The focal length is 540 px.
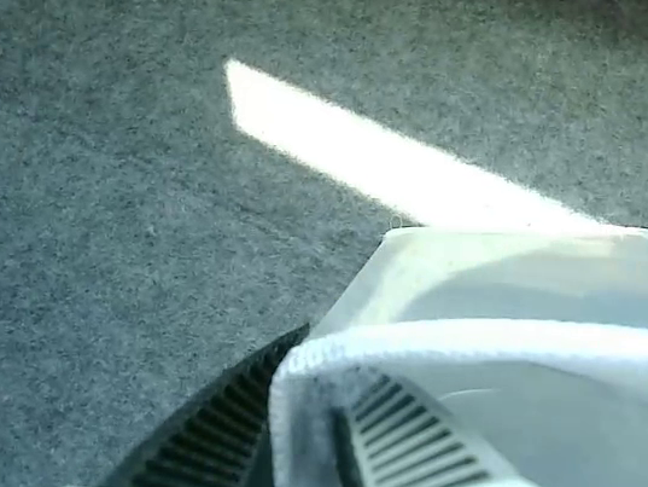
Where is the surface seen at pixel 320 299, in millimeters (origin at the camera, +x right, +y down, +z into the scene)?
(-2, 29, 286)

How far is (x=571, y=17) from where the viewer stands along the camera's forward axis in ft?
1.101

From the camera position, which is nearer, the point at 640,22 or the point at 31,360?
the point at 31,360

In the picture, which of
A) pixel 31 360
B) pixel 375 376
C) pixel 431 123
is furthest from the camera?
pixel 431 123

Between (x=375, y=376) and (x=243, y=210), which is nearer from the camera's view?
(x=375, y=376)

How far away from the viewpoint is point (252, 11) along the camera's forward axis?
33.0cm

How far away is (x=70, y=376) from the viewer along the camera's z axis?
0.899 ft

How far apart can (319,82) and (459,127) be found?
85 mm

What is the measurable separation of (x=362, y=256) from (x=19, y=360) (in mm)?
182

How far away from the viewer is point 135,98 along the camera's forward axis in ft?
1.028

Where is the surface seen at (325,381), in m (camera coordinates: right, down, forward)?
(0.000, 0.027, 0.104)

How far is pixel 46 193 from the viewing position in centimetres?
29.8

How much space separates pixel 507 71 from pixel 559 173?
2.68 inches

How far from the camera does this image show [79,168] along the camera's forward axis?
0.990 ft

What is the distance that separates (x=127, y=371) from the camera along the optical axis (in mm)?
275

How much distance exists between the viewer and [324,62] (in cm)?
32.3

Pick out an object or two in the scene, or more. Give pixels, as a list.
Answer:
- translucent white pouch (523, 371)

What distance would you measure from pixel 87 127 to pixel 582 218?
27.9 cm
